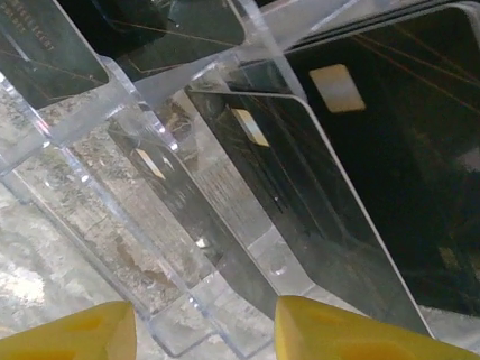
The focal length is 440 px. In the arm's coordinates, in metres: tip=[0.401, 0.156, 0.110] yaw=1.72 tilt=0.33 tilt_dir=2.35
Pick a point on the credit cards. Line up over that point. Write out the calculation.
Credit cards: pixel (424, 175)
Where the gripper would land: (142, 185)
Gap right in the picture ~ 0.048 m
Gap up in the picture ~ 0.028 m
Picture right, in the arm's axes = (cos(yaw), sin(yaw)) = (cos(1.72), sin(1.72)) = (-0.149, 0.989)
Picture up, in the arm's axes = (-sin(yaw), cos(yaw)) = (-0.989, -0.149)
Move = gap right * picture right + gap up * picture up = 0.048 * (-0.149, 0.989) + 0.028 * (-0.989, -0.149) = (-0.035, 0.043) m
Goal = tip + move = (0.401, 0.156) + (-0.035, 0.043) = (0.366, 0.199) m
Length of the move = sqrt((-0.035)**2 + 0.043**2) = 0.055 m
Lined up to begin with (within 0.02 m)? 0.055 >= 0.02, so no
